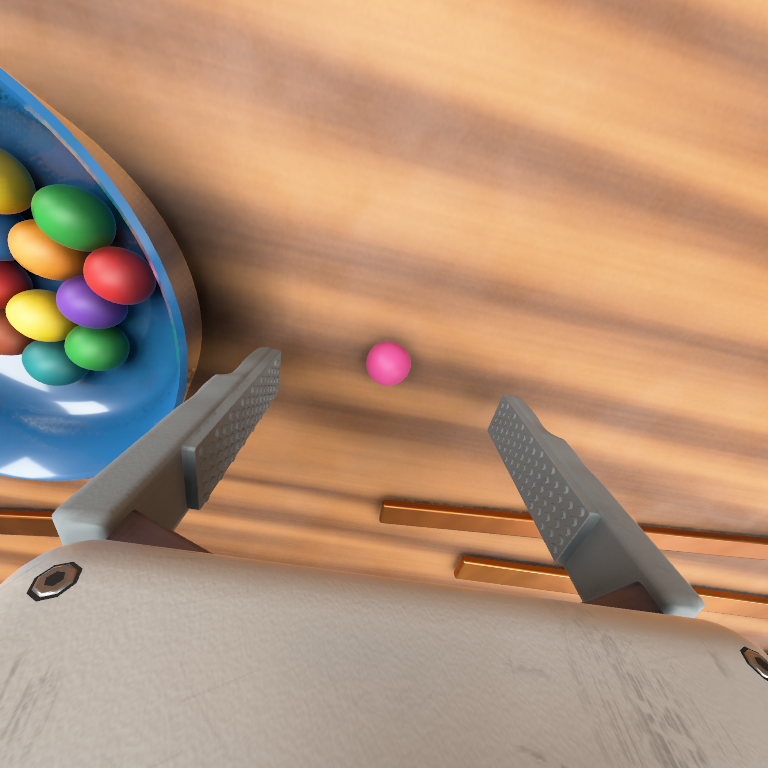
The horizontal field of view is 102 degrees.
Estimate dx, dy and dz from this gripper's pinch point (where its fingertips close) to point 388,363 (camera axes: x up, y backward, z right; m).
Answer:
(0.014, 0.007, -0.001)

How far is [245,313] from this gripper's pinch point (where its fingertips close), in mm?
81

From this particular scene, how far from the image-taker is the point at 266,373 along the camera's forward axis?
121 millimetres

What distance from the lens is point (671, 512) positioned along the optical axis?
0.694 feet

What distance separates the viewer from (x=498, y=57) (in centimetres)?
10.8

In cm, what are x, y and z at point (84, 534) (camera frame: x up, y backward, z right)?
(-2.7, -5.4, -5.3)

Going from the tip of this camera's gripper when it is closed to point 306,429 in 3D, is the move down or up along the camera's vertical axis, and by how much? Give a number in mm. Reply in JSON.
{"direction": "down", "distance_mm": 22}

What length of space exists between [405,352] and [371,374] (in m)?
0.019

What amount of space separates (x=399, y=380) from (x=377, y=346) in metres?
0.019

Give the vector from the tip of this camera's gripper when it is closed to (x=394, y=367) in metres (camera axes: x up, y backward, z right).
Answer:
(0.012, 0.007, 0.001)

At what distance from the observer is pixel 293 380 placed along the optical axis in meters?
0.165

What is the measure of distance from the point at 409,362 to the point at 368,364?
0.020 metres

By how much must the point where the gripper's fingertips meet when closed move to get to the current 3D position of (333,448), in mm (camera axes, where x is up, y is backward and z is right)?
(-35, -40, -34)

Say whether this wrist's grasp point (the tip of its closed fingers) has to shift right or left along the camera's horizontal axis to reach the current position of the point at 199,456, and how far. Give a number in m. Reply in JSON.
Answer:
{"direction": "left", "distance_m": 0.050}

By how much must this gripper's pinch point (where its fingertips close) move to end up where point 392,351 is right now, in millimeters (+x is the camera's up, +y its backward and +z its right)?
(19, 6, 1)

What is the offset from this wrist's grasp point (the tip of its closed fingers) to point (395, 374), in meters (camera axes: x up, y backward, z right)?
(0.009, 0.005, 0.002)

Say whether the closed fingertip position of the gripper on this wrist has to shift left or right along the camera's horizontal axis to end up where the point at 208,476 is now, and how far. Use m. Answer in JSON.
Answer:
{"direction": "left", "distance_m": 0.052}

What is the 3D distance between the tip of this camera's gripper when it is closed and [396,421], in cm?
3.6

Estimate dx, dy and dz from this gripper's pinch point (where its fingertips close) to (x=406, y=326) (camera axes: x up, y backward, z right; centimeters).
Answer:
(3.3, -0.6, 0.8)

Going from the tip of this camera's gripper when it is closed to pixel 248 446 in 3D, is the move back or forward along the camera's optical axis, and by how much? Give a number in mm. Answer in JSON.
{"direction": "forward", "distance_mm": 39}
